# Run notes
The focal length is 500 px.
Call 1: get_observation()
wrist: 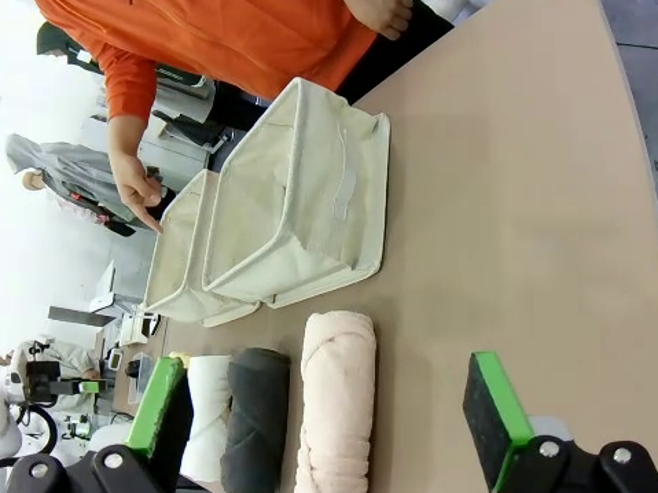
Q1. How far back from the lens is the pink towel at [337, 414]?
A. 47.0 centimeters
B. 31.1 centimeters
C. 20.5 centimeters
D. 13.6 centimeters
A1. A

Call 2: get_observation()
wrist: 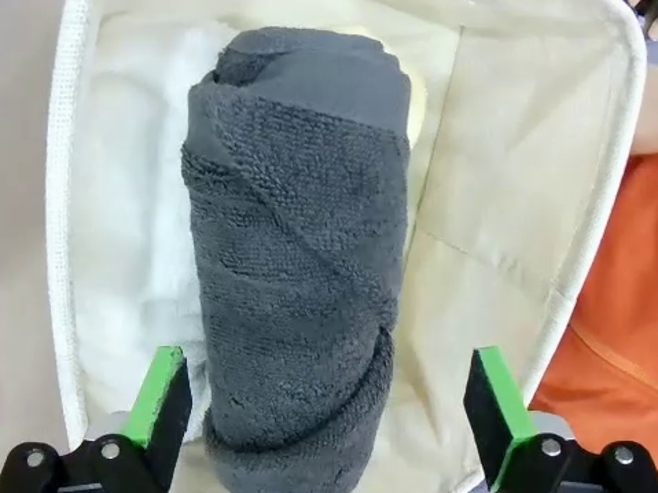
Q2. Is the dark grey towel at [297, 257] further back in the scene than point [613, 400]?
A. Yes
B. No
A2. B

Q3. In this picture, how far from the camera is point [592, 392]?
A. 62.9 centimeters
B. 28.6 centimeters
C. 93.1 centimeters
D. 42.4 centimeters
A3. D

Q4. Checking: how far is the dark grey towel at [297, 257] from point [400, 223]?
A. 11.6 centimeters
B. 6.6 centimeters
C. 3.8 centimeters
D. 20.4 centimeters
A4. C

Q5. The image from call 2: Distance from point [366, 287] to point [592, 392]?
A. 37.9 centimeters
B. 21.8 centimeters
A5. A

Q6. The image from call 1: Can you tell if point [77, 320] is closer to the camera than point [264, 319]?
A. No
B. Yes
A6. A

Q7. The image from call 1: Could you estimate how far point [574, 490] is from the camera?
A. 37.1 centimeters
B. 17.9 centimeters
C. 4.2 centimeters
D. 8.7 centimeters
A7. D

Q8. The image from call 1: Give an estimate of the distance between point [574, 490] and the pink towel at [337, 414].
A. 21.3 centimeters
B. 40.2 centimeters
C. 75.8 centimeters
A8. B

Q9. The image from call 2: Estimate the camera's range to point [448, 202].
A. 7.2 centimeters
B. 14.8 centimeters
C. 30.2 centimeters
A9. C

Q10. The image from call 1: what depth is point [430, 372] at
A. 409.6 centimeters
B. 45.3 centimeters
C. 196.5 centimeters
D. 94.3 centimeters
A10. B

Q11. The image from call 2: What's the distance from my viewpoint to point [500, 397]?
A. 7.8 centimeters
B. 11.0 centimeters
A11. B

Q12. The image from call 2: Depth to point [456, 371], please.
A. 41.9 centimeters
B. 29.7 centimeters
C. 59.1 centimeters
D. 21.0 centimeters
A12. B

